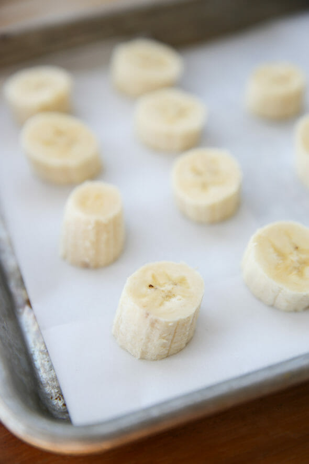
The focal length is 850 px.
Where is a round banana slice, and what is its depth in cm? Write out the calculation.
Position in the image: (158, 309)
Edge pixels: (132, 354), (185, 264)
Size in pixels = sqrt((185 - 132)^2 + (354 - 264)^2) = 104 px
True size: about 3.9 cm
Distance from the camera = focal length * true size / size in pixels = 850 * 3.9 / 104 = 31.9 cm
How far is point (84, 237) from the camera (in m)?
0.352
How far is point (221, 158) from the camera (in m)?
0.389
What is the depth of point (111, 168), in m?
0.409
